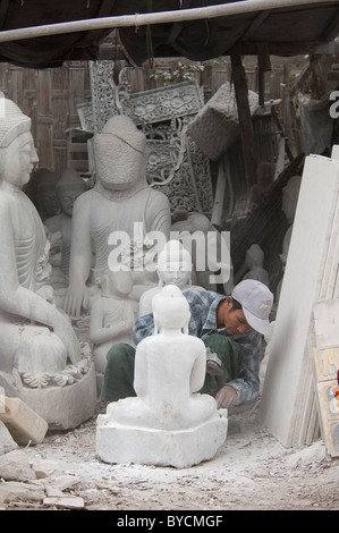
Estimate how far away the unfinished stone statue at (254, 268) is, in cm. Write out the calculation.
Edge pixels: (253, 244), (268, 287)
True size ~ 39.8 cm
Apparent size = sqrt((268 - 253)**2 + (287 - 244)**2) = 46 px
Focal length ~ 1160 px
Distance from the camera = focal length * true size / apparent size = 1160 * 39.8 / 46 = 1003.7 cm
